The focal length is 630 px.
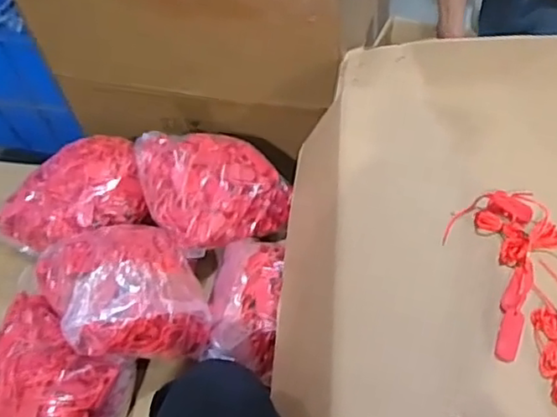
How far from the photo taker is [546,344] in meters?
0.603

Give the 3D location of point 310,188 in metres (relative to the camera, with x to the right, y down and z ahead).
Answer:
(0.043, -0.026, 0.823)

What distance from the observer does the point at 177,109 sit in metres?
1.173

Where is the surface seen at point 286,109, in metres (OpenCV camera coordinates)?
(0.014, -0.163, 1.025)

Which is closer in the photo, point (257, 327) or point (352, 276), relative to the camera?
point (352, 276)

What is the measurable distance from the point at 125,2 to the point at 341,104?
0.460 m

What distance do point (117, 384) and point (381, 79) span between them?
1.674 ft

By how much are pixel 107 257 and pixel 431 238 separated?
1.271 ft

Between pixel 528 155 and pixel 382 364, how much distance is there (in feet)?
1.043

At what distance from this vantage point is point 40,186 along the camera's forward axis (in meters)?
0.923

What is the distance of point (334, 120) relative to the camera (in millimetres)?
817

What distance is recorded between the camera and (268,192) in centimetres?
89.2

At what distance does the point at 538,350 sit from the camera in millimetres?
601

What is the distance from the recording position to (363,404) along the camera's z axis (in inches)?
23.83

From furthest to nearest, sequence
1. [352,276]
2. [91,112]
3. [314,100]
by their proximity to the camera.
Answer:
1. [91,112]
2. [314,100]
3. [352,276]

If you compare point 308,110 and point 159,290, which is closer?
point 159,290

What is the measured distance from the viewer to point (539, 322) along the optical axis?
611 mm

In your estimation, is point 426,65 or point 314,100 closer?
point 426,65

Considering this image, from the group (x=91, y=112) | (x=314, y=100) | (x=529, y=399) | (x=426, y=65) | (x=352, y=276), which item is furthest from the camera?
(x=91, y=112)

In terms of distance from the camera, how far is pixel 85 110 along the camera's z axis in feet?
3.849

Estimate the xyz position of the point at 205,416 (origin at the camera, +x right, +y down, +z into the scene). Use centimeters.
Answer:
(-7.1, 20.6, 63.1)

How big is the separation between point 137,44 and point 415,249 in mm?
671

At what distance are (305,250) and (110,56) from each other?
0.571 m
